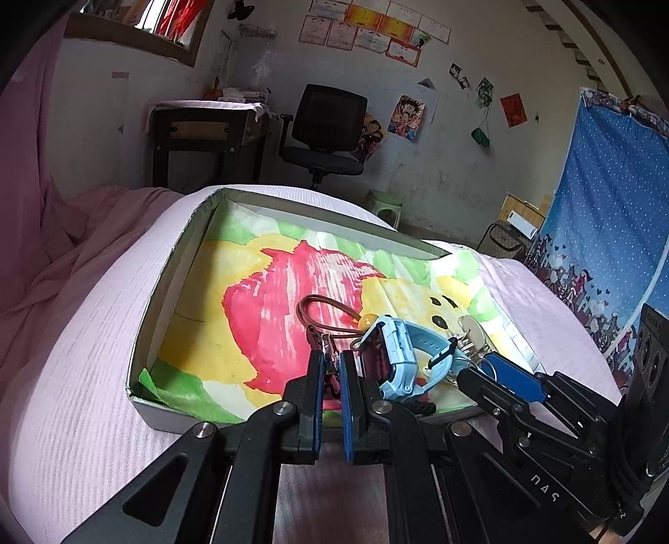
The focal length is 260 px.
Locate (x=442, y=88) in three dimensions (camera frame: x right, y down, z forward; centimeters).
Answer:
(93.8, -169.5, 149.6)

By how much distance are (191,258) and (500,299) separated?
1.570 feet

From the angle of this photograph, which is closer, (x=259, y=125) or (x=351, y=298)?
(x=351, y=298)

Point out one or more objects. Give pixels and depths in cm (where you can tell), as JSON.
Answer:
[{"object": "black office chair", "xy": [326, 130], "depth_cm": 148.0}, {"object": "shallow grey box", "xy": [167, 268], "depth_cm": 13.2}, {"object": "black desk", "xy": [209, 138], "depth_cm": 71.3}, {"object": "light blue watch", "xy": [397, 356], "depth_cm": 12.4}, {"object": "blue dotted curtain", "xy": [606, 209]}, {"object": "brown cord bracelet", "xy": [322, 312]}]

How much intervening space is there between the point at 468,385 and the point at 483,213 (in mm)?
2747

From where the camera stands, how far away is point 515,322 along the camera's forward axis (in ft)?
1.140

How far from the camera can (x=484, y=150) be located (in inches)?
72.37

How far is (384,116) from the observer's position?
1659mm

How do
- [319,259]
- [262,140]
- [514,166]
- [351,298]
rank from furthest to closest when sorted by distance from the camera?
[514,166]
[262,140]
[319,259]
[351,298]

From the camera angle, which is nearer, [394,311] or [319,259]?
[394,311]

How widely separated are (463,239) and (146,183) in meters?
2.720

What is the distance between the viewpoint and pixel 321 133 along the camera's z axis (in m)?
1.489

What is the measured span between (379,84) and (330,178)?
90.7cm

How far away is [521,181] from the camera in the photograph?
79.91 inches

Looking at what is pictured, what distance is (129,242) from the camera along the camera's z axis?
15.60 inches

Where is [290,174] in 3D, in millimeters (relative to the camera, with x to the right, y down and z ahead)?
(-311, -923, 1868)

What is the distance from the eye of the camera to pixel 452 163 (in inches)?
76.11

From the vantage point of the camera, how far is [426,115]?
1.660 metres
